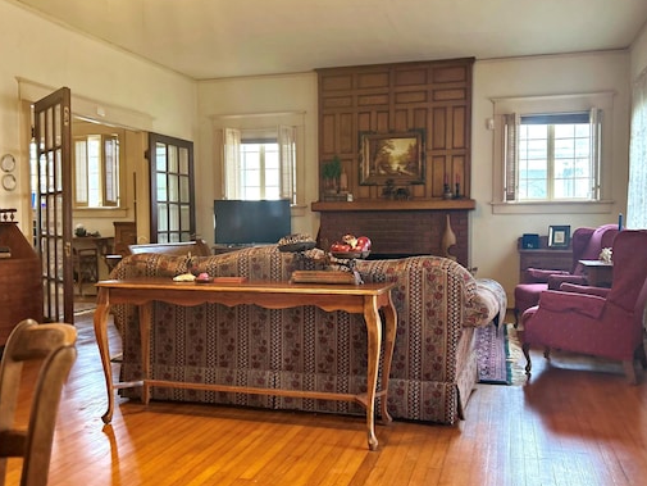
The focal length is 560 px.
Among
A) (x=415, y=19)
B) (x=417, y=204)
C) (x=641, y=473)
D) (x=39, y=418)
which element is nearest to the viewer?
(x=39, y=418)

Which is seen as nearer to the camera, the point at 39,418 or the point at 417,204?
the point at 39,418

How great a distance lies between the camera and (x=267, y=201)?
7.89m

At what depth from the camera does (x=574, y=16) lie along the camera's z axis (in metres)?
5.75

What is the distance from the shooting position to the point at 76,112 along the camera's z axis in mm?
6188

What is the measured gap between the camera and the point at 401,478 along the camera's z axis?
7.96 feet

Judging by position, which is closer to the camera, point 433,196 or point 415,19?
point 415,19

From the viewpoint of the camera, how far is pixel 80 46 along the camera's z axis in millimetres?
6307

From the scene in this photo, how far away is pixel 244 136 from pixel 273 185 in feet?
2.80

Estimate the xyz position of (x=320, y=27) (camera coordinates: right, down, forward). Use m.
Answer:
(-0.03, -2.34, 6.13)

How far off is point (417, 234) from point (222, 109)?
136 inches

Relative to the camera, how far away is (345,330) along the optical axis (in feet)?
10.4

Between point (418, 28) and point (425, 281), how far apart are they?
4066mm

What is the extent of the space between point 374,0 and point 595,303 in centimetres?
343

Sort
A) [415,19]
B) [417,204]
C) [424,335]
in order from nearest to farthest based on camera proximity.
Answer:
[424,335]
[415,19]
[417,204]

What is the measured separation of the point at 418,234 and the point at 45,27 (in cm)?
484

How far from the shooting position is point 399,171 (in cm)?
758

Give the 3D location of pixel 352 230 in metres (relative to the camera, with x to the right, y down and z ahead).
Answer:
(0.40, -0.17, 7.64)

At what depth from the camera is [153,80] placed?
755cm

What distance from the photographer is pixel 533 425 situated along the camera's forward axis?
121 inches

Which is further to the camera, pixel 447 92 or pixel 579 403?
pixel 447 92

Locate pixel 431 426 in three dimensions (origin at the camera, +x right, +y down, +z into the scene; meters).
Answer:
(0.59, 1.01, 3.06)

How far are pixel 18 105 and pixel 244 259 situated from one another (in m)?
3.52
